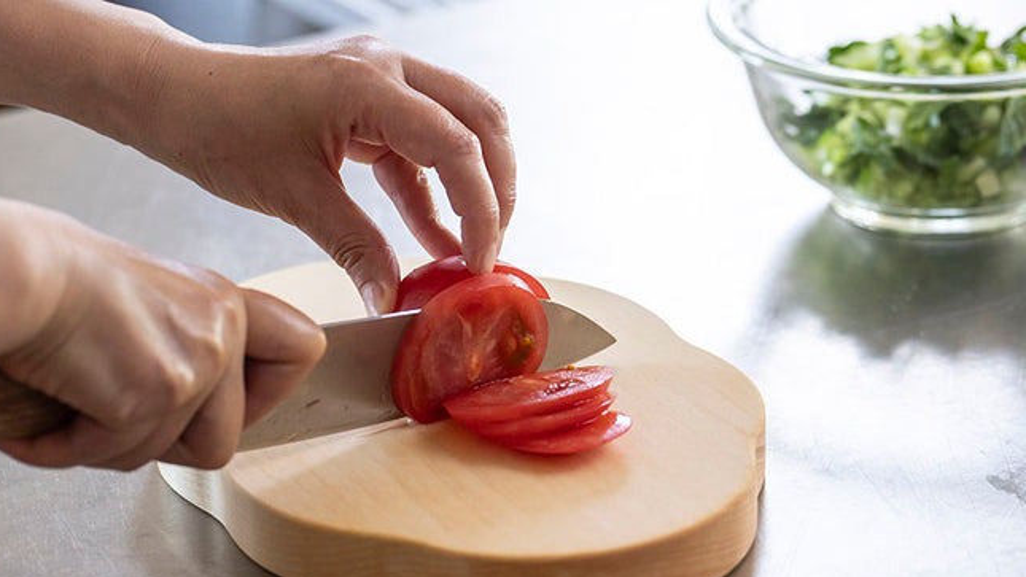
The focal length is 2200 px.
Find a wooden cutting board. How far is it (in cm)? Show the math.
Pixel: (509, 498)
Edges: (185, 498), (762, 474)
Size in pixels = sqrt((762 - 185)**2 + (498 - 474)**2) = 577 px
Real size ~ 21.0 cm
Distance = focal length * real size / size in pixels = 2200 * 21.0 / 577 = 80.1 cm
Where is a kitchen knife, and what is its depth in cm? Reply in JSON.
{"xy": [287, 422], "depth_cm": 80.7}
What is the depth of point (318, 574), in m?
0.789
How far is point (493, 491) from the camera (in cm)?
80.3
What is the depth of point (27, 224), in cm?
66.3
